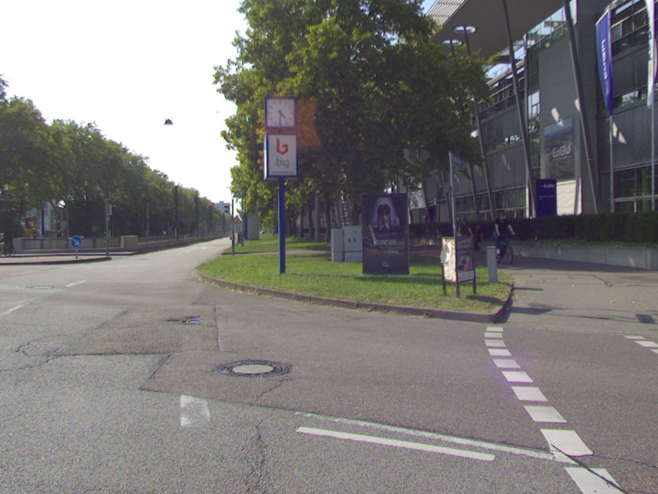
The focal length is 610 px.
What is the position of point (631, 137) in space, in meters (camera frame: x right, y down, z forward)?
(20.57, -7.29, 41.53)

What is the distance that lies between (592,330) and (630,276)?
825cm

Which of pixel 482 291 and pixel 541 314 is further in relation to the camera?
pixel 482 291

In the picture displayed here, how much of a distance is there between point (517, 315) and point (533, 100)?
153 feet

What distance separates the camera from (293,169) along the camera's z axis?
18.5 m

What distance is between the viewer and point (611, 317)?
10694 millimetres

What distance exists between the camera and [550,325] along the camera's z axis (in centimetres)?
1029

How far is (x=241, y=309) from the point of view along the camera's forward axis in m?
12.3

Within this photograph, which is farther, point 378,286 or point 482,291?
point 378,286

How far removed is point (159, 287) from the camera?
54.7 ft

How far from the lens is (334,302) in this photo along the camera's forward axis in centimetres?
1298

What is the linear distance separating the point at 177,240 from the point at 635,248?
57687mm

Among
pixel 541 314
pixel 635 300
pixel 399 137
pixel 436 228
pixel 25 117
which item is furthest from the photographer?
pixel 25 117

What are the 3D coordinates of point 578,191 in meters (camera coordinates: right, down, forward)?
(18.56, -3.99, 45.49)

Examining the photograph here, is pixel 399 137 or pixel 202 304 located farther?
pixel 399 137

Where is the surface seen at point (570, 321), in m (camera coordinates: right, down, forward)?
(4.09, 1.22, 10.44)

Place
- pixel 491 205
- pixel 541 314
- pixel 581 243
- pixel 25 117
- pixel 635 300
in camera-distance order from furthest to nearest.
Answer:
pixel 25 117 > pixel 491 205 > pixel 581 243 > pixel 635 300 > pixel 541 314

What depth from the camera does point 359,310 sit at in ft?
40.5

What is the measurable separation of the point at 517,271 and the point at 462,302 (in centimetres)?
875

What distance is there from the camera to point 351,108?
27.7 meters

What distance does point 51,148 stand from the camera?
186 ft

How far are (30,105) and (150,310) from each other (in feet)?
184

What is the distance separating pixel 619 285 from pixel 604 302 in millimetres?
3018
